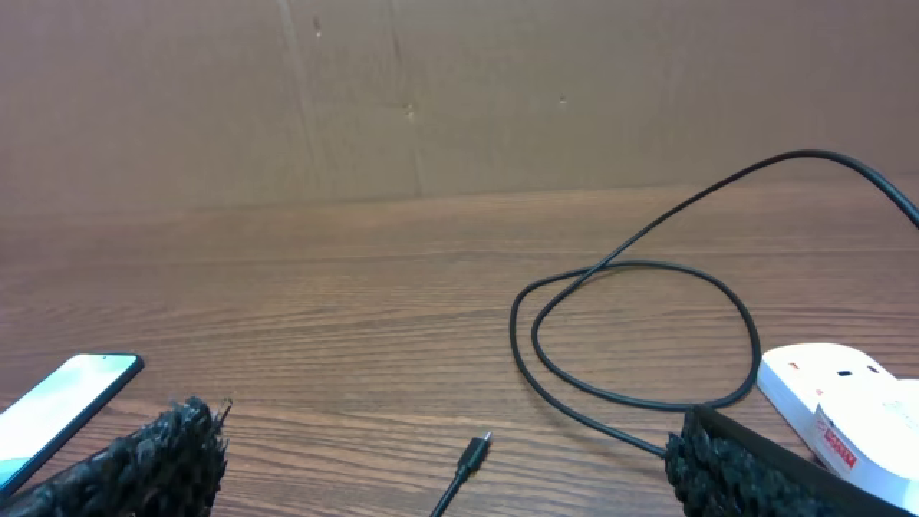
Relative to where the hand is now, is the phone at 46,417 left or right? Left
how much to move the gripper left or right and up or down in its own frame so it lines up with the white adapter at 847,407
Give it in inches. Right 8.0 inches, then down 3.9 inches
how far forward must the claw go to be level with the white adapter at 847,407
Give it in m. 0.115 metres
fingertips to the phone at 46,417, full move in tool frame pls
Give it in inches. Left 12.3 inches, then down 7.3 inches, then forward 7.7 inches
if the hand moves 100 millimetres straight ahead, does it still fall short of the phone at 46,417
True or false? True
